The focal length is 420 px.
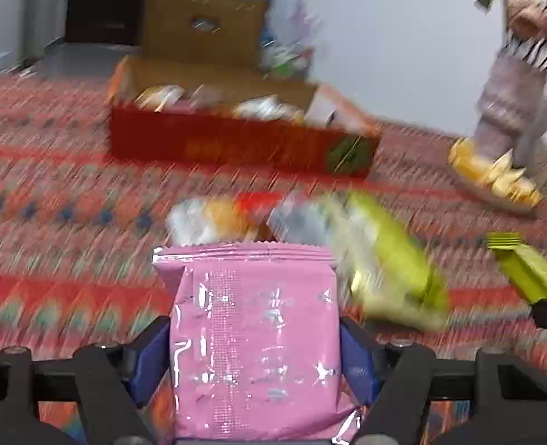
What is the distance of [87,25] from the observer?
13.197 ft

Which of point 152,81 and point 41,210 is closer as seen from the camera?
point 41,210

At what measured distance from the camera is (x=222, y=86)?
642 mm

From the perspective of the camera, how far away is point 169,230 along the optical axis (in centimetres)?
35.8

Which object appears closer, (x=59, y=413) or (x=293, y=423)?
(x=293, y=423)

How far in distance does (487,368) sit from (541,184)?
77.0 cm

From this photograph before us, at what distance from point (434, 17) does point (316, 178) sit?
3.317ft

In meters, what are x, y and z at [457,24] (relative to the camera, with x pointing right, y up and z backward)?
(0.555, 0.587, -1.067)

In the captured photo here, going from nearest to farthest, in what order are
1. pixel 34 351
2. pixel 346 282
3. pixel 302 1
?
pixel 34 351 < pixel 346 282 < pixel 302 1

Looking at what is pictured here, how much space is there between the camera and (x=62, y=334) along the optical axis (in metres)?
0.235

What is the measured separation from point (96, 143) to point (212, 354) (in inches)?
16.26

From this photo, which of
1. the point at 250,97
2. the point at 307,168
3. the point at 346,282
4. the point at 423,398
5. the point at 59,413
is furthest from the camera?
the point at 250,97

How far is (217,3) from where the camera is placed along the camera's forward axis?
119.2cm

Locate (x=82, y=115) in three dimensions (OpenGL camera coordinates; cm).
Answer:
(-26.8, 15.1, -53.5)

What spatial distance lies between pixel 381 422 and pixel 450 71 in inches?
49.66

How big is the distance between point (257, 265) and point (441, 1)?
4.372 feet

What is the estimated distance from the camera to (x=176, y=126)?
436 mm

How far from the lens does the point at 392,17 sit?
1.404m

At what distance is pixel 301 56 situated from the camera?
6.933 ft

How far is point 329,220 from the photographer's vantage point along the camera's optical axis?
0.376 m

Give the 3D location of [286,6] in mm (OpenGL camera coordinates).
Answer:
(95, 1444, -2550)

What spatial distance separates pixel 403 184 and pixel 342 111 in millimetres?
143

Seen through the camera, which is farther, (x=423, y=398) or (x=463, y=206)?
(x=463, y=206)
